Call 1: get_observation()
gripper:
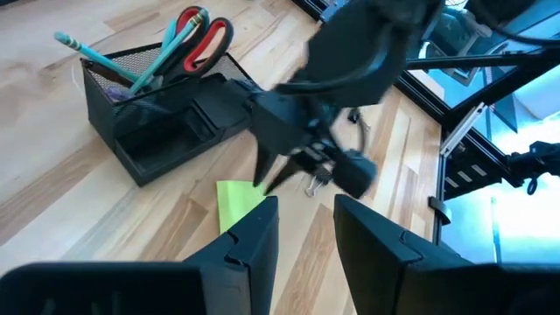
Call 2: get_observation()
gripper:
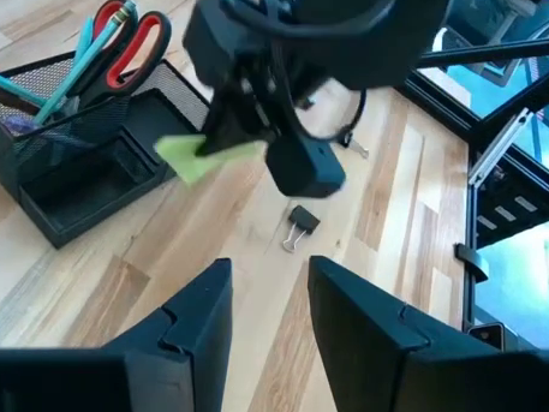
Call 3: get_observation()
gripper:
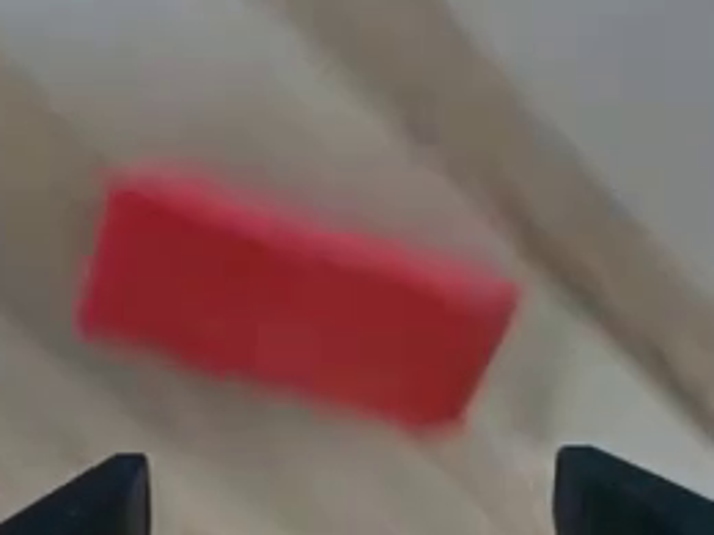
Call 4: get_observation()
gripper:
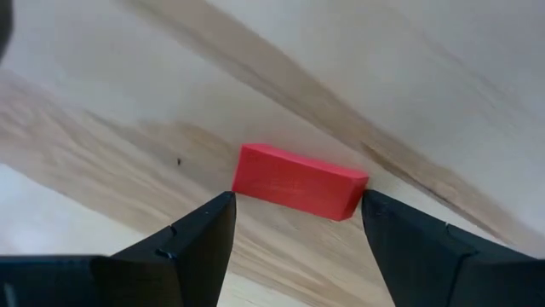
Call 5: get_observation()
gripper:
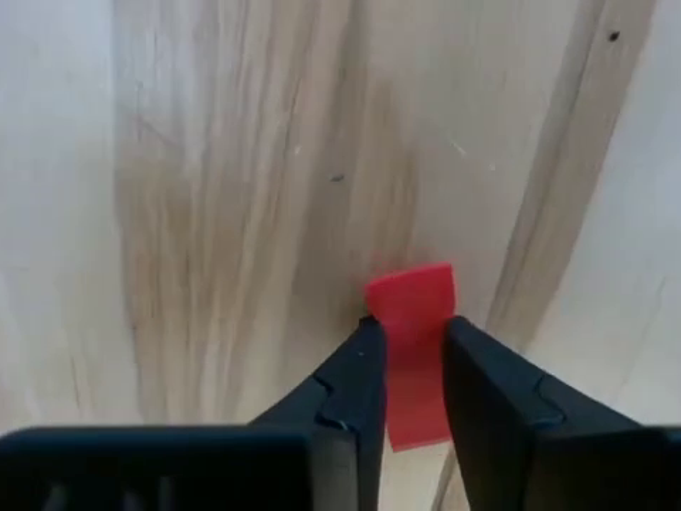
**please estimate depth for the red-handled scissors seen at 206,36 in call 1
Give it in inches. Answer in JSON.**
{"value_in": 11.5}

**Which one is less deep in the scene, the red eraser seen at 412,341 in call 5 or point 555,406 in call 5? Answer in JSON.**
{"value": "point 555,406 in call 5"}

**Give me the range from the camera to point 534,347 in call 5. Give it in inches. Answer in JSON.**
{"value_in": 4.3}

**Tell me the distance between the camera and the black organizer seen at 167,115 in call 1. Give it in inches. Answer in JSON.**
{"value_in": 13.8}

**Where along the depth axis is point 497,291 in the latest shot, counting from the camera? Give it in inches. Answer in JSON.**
{"value_in": 4.2}

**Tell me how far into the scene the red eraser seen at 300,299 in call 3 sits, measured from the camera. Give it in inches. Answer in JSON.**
{"value_in": 4.1}

